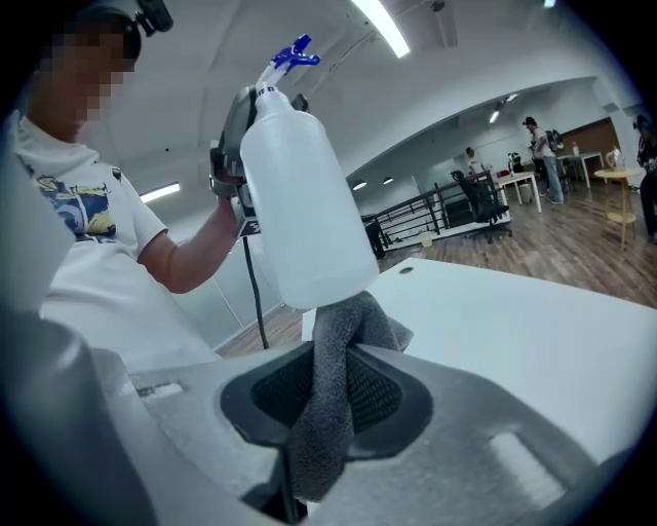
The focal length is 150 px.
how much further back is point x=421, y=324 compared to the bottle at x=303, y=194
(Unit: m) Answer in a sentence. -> I'd say 0.24 m.
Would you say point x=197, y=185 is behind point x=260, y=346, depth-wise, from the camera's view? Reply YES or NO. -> YES
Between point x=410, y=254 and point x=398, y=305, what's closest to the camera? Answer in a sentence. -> That would be point x=398, y=305.
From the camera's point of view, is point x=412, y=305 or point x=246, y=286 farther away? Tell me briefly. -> Point x=246, y=286, by depth.
